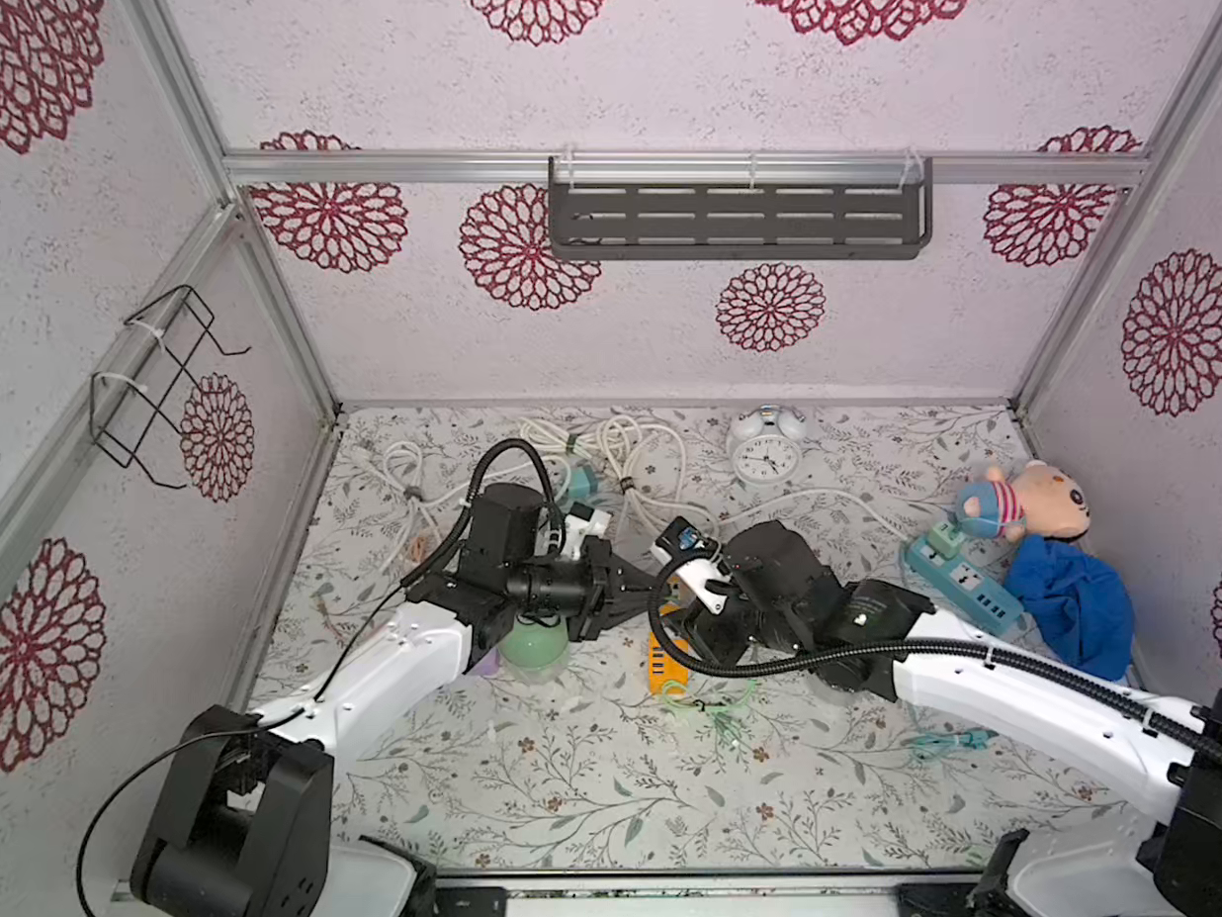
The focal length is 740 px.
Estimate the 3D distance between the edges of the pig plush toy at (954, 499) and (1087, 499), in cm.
17.5
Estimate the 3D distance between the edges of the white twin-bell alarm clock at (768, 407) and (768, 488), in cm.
13.0
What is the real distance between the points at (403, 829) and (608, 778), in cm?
23.3
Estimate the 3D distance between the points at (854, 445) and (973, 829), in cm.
57.6
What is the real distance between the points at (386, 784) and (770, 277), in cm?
85.8
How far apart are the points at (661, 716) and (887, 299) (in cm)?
71.0
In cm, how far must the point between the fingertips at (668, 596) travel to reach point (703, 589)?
10.8
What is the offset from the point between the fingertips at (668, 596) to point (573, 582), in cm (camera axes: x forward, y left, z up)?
-5.7, 9.5, 2.4
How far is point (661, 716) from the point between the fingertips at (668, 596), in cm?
20.4
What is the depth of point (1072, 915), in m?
0.605
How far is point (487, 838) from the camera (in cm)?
81.7
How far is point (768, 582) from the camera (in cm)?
60.1
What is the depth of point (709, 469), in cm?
116.1
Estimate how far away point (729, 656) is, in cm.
70.7
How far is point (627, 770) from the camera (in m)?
0.862
